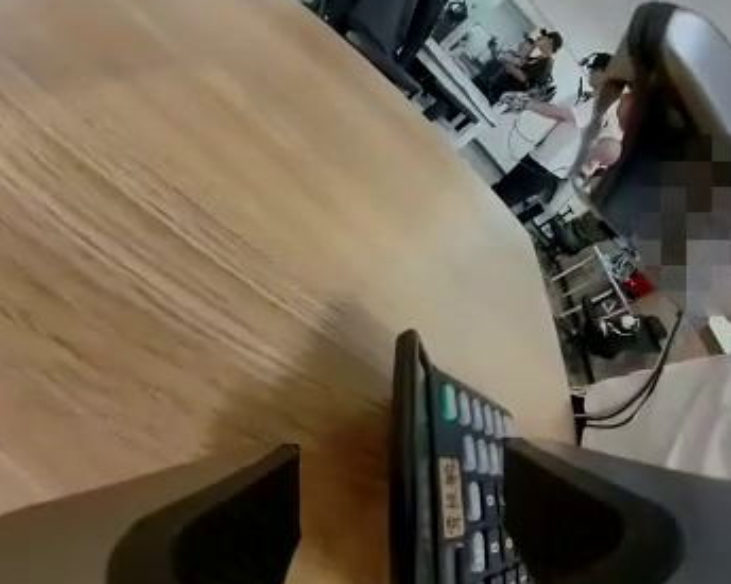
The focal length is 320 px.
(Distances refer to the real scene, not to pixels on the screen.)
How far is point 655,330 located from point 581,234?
56.65 inches

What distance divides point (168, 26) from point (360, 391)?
0.939 feet

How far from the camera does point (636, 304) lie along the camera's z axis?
124.43 inches

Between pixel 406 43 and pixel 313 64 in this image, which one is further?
pixel 406 43

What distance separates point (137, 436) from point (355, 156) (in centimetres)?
24.9

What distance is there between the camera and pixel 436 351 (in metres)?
0.206

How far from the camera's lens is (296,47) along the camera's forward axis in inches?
12.13

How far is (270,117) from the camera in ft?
0.693

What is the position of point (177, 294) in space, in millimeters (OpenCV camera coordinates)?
(-72, 1, 117)

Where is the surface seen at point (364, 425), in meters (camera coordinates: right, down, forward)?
(-0.001, 0.062, 0.143)

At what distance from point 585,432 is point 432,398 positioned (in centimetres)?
30.6

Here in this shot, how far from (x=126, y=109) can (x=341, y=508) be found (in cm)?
21.0

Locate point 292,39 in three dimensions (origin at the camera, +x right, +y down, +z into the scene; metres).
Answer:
(-0.090, -0.289, 0.313)

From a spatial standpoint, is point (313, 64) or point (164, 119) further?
point (313, 64)

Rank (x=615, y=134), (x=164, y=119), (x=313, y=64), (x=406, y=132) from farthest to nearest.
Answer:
1. (x=406, y=132)
2. (x=313, y=64)
3. (x=164, y=119)
4. (x=615, y=134)

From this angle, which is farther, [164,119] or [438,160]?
[438,160]

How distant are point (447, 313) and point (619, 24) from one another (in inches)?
248.21

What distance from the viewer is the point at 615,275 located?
3.347 metres

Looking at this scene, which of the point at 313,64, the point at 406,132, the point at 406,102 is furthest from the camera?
the point at 406,102

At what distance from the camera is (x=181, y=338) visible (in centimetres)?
11.0

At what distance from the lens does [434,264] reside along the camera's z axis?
26.2 cm

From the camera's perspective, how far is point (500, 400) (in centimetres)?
23.0

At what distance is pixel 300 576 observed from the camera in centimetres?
9.1
